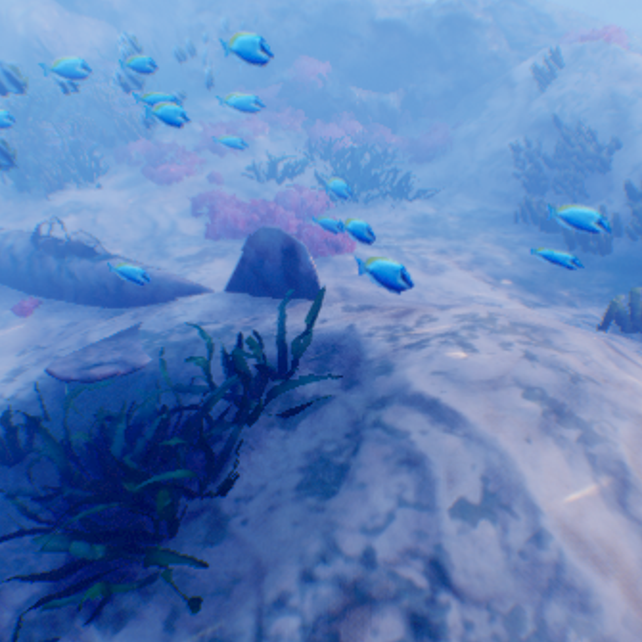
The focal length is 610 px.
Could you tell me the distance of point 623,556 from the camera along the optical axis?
11.8ft

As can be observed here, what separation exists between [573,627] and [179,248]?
37.7 feet

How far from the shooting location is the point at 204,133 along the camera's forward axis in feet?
59.6

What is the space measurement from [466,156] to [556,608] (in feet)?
50.6

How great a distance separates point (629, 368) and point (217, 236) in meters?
9.77

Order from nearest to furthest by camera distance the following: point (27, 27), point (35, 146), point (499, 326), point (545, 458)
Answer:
point (545, 458), point (499, 326), point (35, 146), point (27, 27)

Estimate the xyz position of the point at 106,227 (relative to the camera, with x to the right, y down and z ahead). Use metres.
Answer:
(-5.07, -2.22, 14.89)

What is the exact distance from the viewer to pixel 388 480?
163 inches

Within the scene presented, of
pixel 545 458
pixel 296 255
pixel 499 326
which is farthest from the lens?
pixel 296 255

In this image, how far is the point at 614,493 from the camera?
12.8 ft

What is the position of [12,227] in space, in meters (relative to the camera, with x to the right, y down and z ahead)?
(-7.17, -2.18, 14.71)

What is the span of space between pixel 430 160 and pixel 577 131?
14.8 feet

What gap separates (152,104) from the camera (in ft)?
27.0

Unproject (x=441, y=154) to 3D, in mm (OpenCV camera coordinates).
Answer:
(3573, -4860, 17946)

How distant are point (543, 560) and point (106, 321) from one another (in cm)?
760

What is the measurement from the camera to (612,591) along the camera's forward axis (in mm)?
3491

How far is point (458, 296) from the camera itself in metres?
9.28

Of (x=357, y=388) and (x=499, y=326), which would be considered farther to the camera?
(x=499, y=326)

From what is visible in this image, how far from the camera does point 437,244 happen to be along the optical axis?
12.1 meters

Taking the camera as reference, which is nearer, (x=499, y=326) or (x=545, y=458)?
(x=545, y=458)

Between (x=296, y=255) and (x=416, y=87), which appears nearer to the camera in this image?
(x=296, y=255)

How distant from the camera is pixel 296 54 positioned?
2134 centimetres

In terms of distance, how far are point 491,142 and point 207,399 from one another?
14242mm
